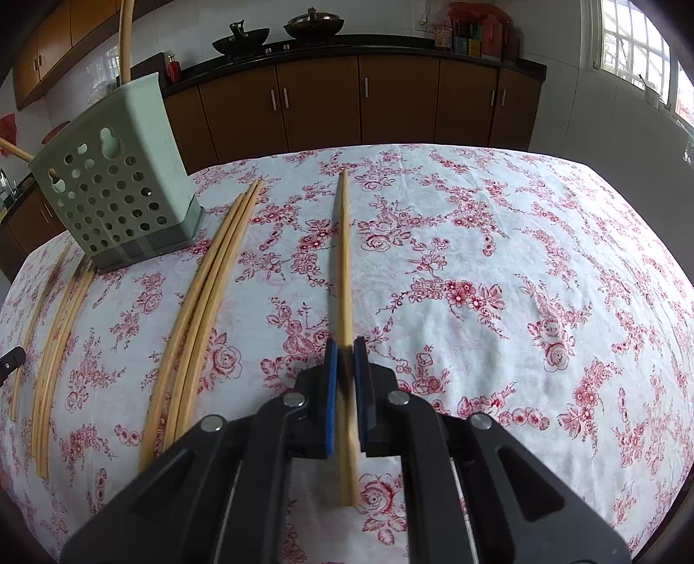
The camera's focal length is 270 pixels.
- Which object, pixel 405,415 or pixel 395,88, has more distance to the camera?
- Pixel 395,88.
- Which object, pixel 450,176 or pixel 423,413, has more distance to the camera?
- Pixel 450,176.
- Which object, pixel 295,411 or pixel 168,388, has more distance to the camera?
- Pixel 168,388.
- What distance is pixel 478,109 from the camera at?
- 112.1 cm.
